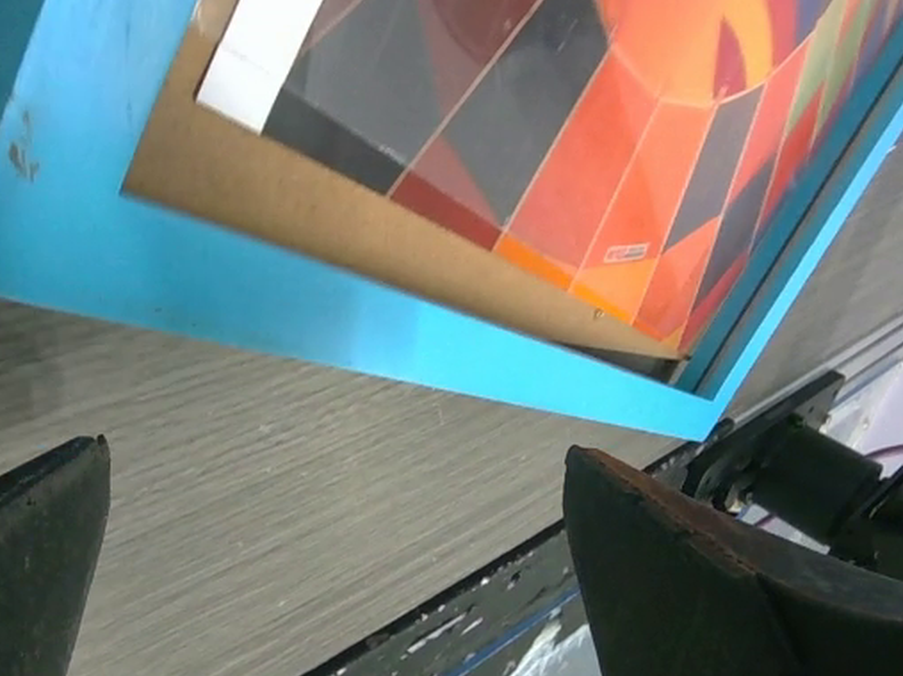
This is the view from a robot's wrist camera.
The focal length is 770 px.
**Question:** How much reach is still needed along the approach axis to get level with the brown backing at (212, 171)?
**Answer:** 1.7 in

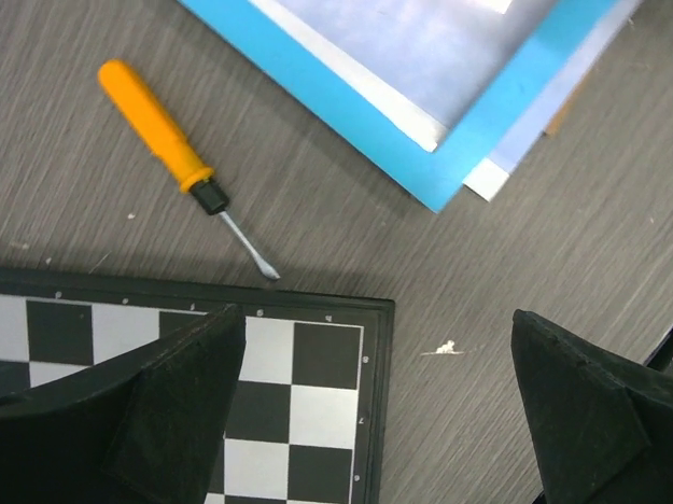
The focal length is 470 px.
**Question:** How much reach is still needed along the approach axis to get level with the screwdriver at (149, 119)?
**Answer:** 4.7 in

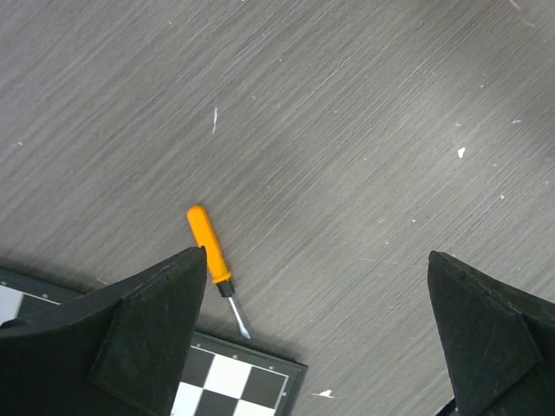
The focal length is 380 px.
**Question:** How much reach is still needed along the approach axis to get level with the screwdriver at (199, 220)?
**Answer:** 5.3 in

